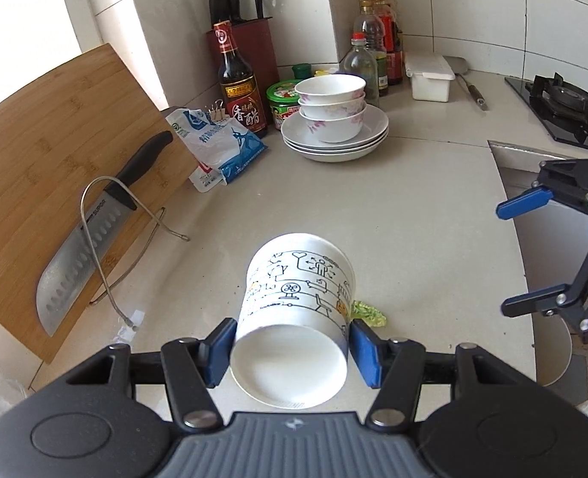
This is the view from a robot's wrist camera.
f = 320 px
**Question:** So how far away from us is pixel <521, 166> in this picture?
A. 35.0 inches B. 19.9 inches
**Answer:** B.

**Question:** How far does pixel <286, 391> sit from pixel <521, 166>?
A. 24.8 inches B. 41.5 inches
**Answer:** A.

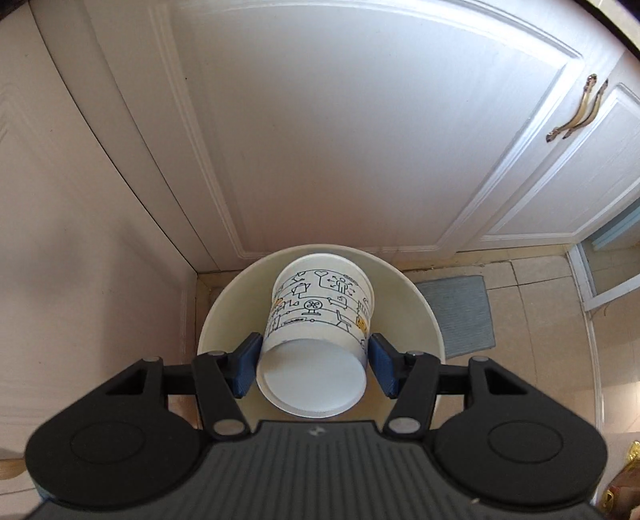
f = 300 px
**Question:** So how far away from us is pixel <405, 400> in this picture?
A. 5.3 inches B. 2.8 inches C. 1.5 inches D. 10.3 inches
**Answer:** B.

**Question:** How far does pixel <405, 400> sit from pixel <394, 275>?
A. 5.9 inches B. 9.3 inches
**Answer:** B.

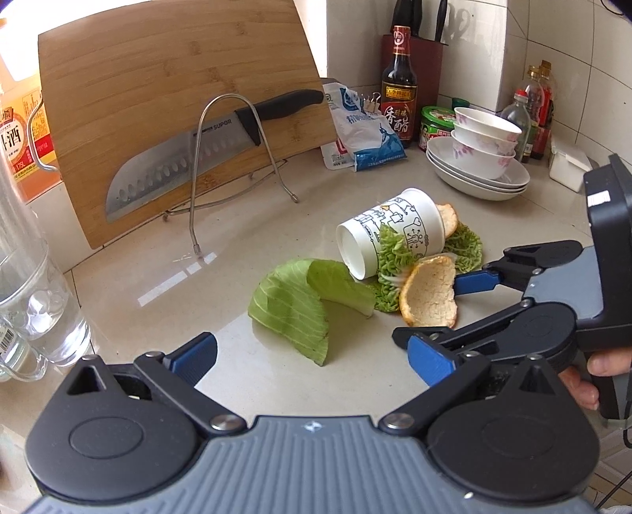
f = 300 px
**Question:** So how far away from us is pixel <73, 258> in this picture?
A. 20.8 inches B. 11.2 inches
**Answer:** B.

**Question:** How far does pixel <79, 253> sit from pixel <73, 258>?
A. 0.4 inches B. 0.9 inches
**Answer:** A.

